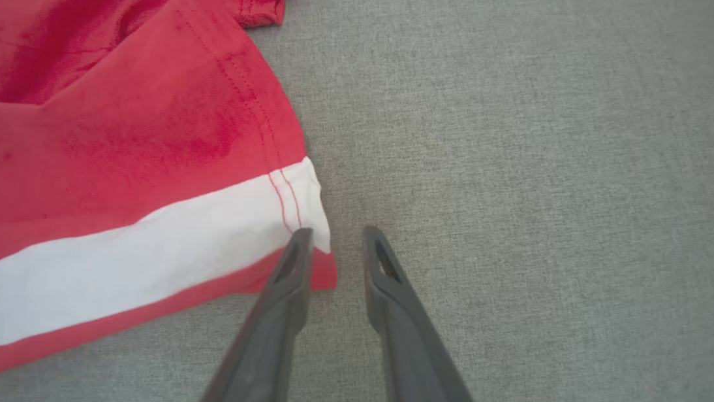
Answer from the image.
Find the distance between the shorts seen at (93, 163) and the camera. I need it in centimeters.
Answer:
15
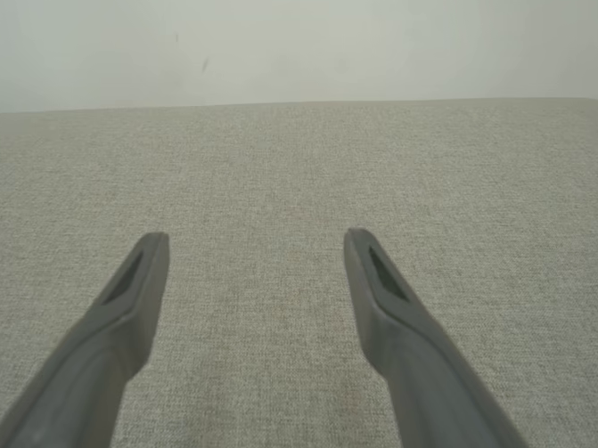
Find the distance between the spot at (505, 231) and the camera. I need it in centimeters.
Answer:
26
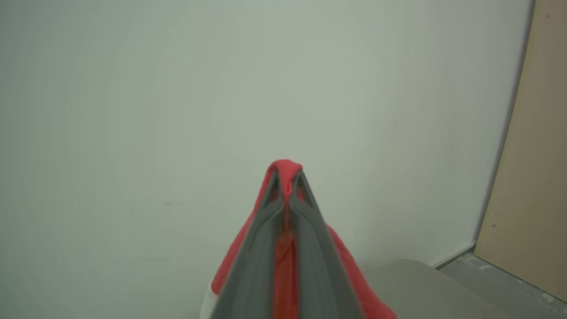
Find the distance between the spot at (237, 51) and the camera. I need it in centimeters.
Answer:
42
